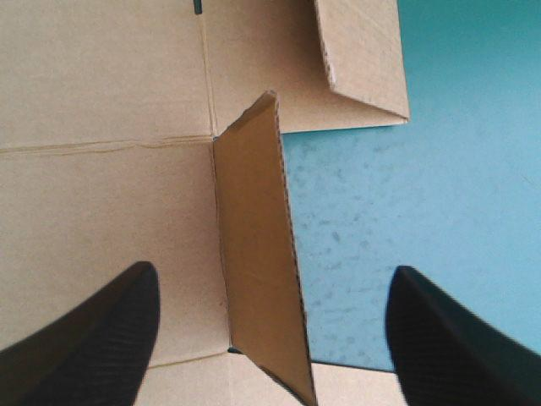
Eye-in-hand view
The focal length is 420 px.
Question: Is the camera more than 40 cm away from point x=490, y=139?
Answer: No

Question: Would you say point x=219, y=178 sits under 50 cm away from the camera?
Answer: Yes

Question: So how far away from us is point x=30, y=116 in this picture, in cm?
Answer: 18.1 cm

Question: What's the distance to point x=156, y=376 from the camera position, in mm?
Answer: 187 mm

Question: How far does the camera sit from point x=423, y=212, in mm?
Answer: 227 mm

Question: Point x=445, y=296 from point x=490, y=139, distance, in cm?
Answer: 17.2 cm

